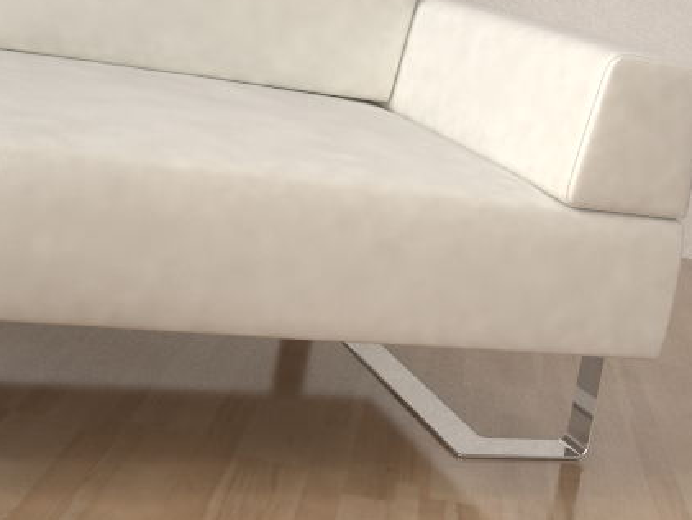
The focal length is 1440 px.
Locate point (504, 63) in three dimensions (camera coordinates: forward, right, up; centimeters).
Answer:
(202, 22, 27)

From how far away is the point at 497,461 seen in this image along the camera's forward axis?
80.1 inches

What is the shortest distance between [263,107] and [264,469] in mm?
469

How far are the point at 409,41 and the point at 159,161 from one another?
2.63 feet

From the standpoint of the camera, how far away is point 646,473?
2086 millimetres

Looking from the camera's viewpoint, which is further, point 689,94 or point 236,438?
point 236,438

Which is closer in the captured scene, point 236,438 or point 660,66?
point 660,66

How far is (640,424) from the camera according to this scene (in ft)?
7.53

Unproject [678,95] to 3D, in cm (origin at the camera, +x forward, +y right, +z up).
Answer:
(182, 42, 20)

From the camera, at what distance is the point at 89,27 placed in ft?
7.07

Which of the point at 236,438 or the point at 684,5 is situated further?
the point at 684,5

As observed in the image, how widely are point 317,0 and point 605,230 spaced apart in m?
0.68

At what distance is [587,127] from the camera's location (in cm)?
180

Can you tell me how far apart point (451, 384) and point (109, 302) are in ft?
2.67

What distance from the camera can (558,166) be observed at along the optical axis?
1.83 meters

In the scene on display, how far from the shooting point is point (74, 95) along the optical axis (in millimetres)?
1803

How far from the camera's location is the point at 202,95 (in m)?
1.99

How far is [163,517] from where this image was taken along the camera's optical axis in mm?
1697

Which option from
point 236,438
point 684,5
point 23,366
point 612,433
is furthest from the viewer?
point 684,5

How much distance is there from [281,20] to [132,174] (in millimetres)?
704

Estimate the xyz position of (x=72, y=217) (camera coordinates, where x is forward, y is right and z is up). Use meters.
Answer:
(1.61, -0.29, 0.05)

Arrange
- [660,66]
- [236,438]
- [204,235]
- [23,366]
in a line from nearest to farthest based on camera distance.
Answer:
[204,235] → [660,66] → [236,438] → [23,366]

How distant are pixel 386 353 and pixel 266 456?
53cm
